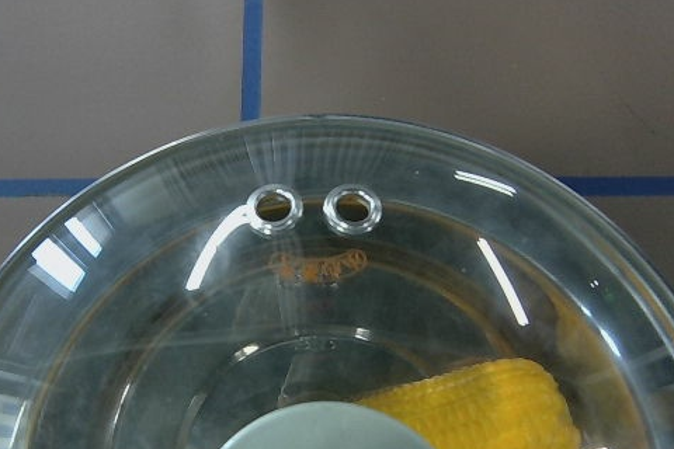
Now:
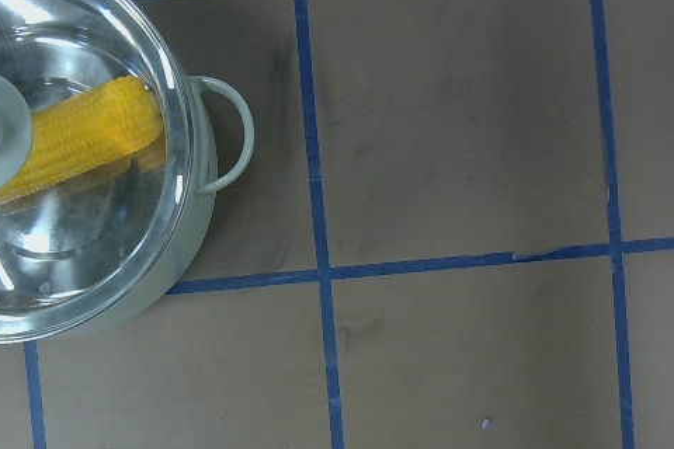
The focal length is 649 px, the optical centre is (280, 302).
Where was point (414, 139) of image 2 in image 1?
out of view
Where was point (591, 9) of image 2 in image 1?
out of view
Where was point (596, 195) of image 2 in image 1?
out of view
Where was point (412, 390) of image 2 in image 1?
out of view
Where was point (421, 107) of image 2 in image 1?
out of view
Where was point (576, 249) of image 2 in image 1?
out of view
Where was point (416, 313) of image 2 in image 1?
out of view
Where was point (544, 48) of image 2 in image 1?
out of view
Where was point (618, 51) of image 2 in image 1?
out of view
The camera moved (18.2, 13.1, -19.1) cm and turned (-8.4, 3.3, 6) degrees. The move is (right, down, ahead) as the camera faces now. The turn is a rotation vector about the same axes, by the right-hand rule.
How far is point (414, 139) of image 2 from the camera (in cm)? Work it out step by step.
Match in image 1: out of view, so can't triangulate
Depth ≈ 52.2 cm
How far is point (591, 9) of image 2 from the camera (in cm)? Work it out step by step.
Match in image 1: out of view, so can't triangulate
Depth ≈ 51.6 cm
